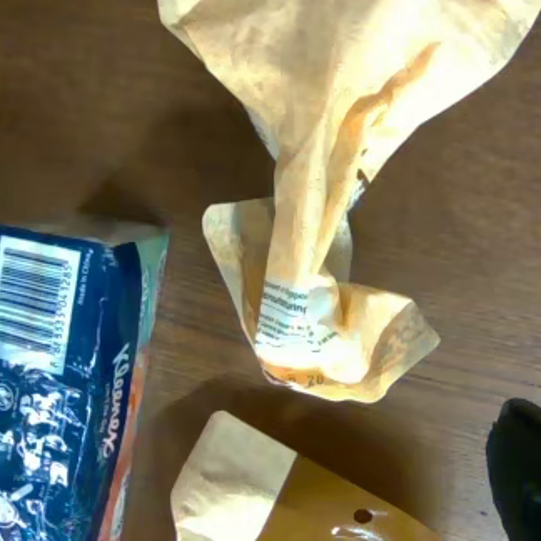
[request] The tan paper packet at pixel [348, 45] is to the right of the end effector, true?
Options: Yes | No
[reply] Yes
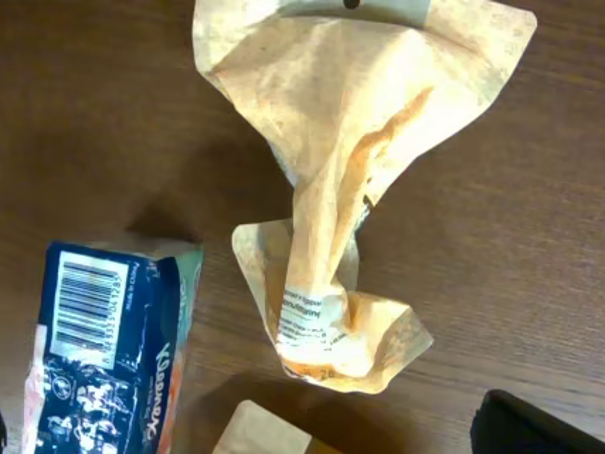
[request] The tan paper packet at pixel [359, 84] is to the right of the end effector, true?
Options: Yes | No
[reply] Yes
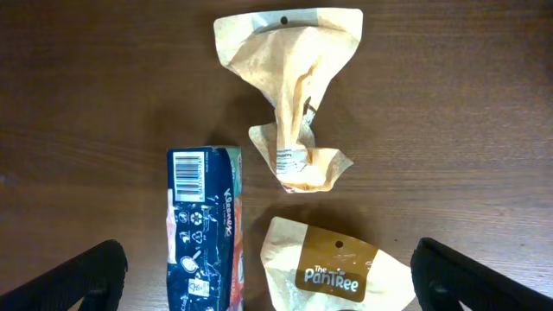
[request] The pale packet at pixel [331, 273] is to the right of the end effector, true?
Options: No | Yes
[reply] Yes
